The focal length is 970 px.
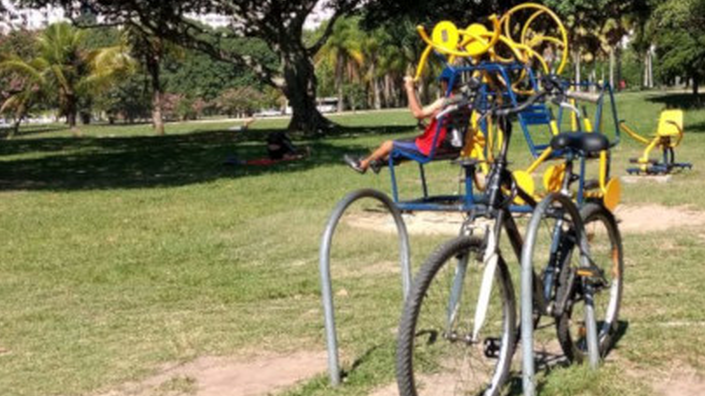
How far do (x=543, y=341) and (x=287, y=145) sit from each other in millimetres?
15307

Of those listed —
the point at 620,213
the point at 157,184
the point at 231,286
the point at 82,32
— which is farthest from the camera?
the point at 82,32

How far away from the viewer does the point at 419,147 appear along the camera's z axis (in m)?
7.42

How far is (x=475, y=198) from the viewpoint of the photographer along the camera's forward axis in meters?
5.15

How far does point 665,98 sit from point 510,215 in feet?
121

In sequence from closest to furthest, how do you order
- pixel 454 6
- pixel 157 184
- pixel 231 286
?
pixel 231 286
pixel 157 184
pixel 454 6

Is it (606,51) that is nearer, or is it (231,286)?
(231,286)

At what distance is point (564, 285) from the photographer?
4.37 m

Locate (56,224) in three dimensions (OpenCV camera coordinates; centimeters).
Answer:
(-339, 29, 1173)

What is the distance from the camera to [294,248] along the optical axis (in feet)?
29.7

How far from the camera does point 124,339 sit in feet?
19.7

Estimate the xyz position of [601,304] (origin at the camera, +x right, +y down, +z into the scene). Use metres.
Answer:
(1.45, 0.62, 5.58)

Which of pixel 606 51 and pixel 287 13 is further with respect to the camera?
pixel 606 51

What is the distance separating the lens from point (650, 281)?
21.5 feet

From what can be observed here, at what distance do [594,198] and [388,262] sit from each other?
2.84 metres

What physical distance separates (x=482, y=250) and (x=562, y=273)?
0.64m

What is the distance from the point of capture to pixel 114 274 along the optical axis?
8.29 m

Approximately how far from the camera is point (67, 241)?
10291 millimetres

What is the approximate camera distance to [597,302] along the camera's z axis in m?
5.62

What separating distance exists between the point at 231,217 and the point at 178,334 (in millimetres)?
5513

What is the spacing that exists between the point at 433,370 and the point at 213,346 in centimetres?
202

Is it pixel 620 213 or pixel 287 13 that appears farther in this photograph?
pixel 287 13

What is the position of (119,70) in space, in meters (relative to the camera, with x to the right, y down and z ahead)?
(-10.72, -5.94, 46.45)
